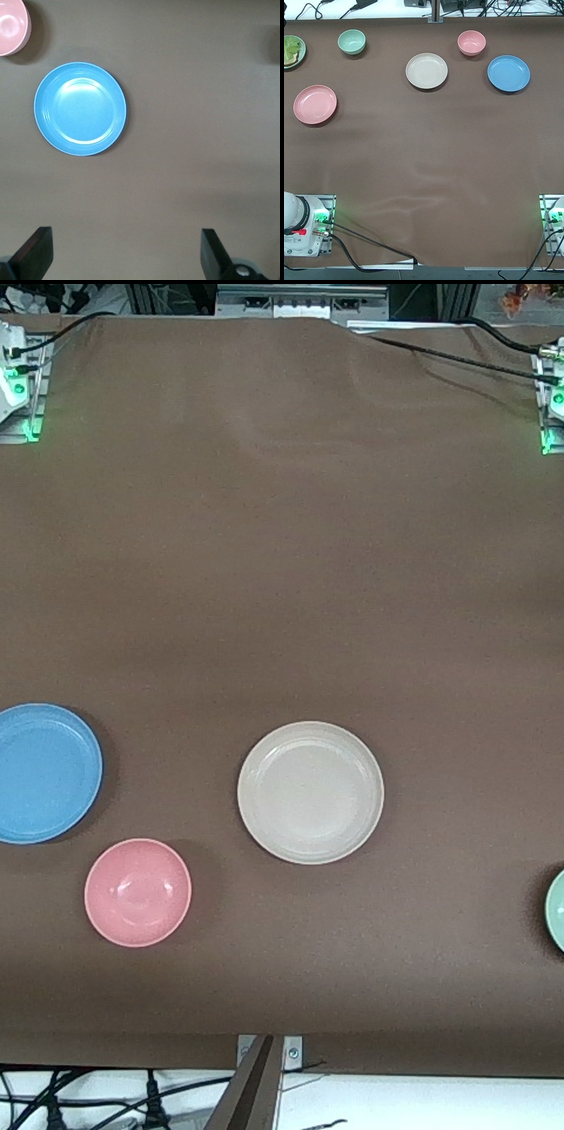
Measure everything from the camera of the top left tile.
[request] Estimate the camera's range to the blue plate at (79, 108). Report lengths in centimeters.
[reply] 54.9 cm
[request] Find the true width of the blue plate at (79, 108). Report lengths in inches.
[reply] 7.8 in
